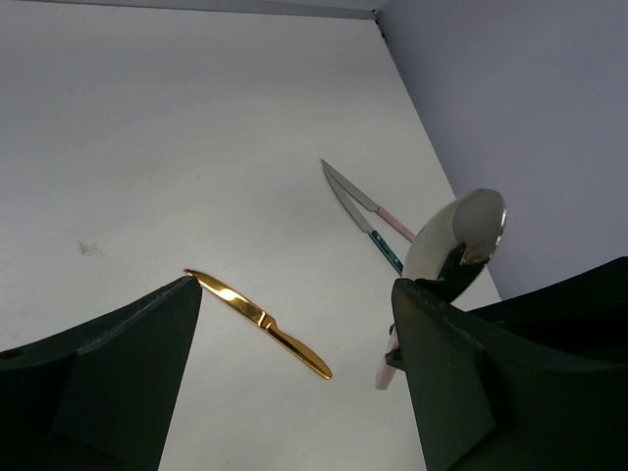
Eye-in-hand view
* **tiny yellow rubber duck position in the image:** Not in the image.
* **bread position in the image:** Not in frame.
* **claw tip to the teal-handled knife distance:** 17.2 inches.
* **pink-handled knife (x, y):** (361, 199)
